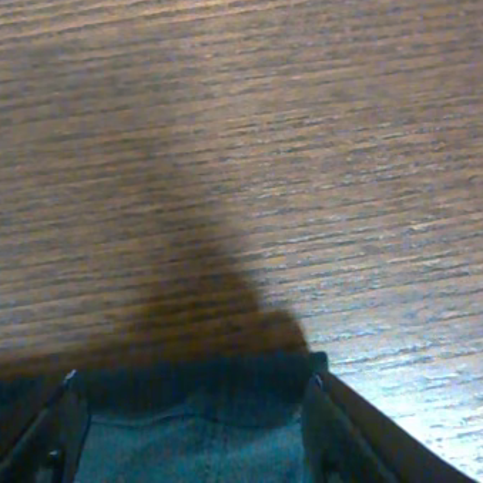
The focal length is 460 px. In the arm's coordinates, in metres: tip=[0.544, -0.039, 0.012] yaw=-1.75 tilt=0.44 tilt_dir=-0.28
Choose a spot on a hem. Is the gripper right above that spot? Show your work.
Hem: pixel (198, 391)
Spot straight below the gripper: (187, 371)
Offset right in the picture ≈ 0.003 m
Offset up in the picture ≈ -0.005 m
Picture right, in the arm's axes = (cos(yaw), sin(yaw)) = (cos(-1.75), sin(-1.75)) = (-0.178, -0.984)
Picture up, in the arm's axes = (-sin(yaw), cos(yaw)) = (0.984, -0.178)
Move = offset right × picture right + offset up × picture up = 0.003 × (-0.178, -0.984) + (-0.005) × (0.984, -0.178) = (-0.005, -0.002) m
Goal = tip + move = (0.544, -0.039) + (-0.005, -0.002) = (0.539, -0.041) m
Length of the move = √((-0.005)² + (-0.002)²) = 0.005 m
Lined up (within 0.02 m)? 0.005 < 0.02, so yes
